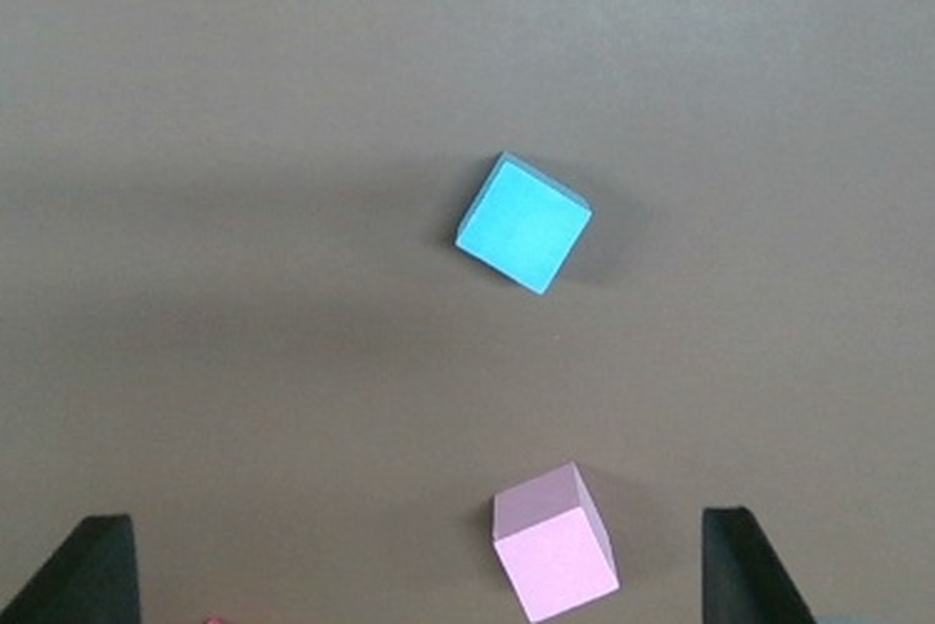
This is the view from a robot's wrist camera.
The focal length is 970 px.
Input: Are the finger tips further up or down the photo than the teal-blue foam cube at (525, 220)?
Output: down
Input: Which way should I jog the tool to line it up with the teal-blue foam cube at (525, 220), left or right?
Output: right
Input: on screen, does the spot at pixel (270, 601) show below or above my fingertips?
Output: below
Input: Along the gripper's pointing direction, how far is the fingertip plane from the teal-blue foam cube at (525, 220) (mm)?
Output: 405 mm
